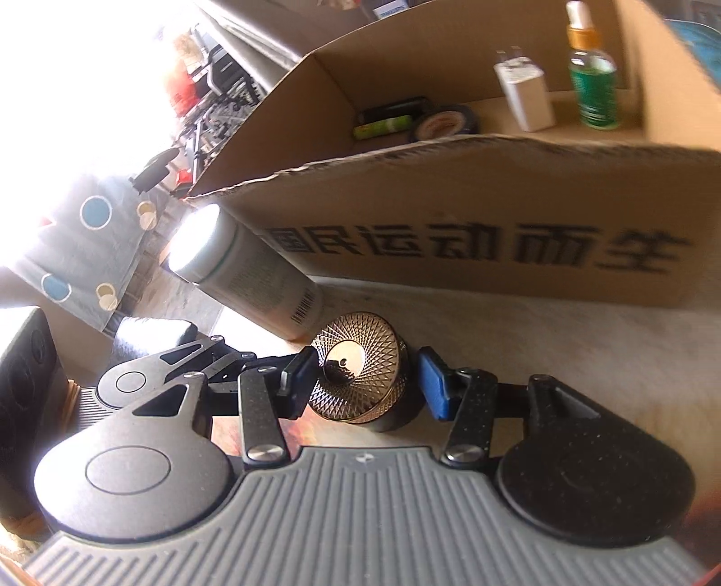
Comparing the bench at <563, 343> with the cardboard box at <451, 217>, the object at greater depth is the bench.
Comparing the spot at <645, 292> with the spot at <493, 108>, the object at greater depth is the spot at <493, 108>.
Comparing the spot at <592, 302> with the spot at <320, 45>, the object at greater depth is the spot at <320, 45>.
